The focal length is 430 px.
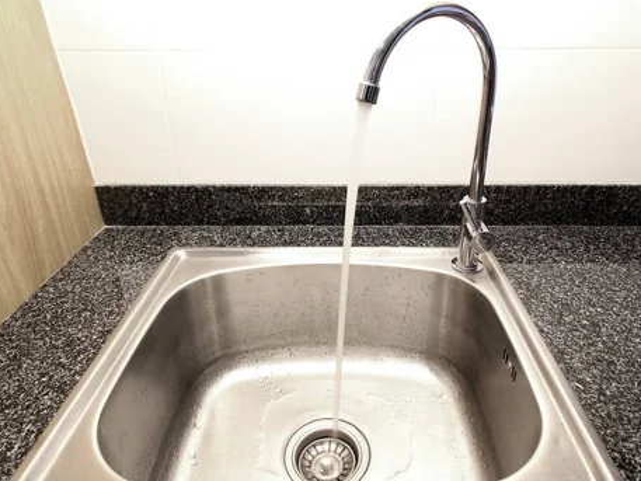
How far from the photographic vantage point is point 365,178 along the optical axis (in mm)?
925

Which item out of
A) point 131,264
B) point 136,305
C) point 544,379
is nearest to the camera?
point 544,379

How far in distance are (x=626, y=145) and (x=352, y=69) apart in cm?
57

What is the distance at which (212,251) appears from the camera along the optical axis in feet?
2.83

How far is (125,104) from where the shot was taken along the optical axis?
87 cm

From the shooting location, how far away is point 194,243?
91 cm

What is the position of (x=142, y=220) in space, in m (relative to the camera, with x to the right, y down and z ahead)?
(-0.40, -0.04, 0.98)

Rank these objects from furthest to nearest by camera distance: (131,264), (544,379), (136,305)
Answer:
(131,264) → (136,305) → (544,379)

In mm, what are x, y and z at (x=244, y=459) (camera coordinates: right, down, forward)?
(-123, 357, 691)

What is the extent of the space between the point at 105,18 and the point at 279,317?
0.64 metres

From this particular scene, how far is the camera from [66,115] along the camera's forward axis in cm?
85

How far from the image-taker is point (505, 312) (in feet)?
2.27

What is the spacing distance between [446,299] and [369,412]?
0.83ft

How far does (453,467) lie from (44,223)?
0.81 meters

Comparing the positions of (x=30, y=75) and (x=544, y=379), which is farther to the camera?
(x=30, y=75)

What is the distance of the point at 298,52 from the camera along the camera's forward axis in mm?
817

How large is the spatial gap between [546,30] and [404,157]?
329 mm

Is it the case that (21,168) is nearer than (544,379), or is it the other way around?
(544,379)

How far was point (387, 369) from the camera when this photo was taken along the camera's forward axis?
2.80 ft

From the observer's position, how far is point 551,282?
0.76 metres

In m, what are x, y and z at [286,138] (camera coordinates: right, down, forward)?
(-0.07, -0.21, 0.89)

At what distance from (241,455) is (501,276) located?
21.0 inches

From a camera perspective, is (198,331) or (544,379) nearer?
(544,379)
